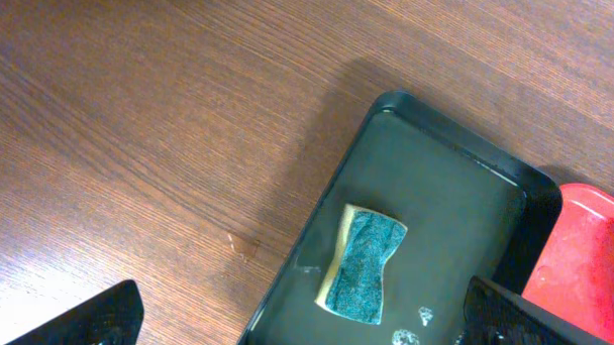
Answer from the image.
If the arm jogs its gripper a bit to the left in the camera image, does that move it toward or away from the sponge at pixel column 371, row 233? Away from.
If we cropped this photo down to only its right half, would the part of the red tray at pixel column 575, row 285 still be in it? Yes.
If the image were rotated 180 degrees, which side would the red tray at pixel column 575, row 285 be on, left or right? Left.
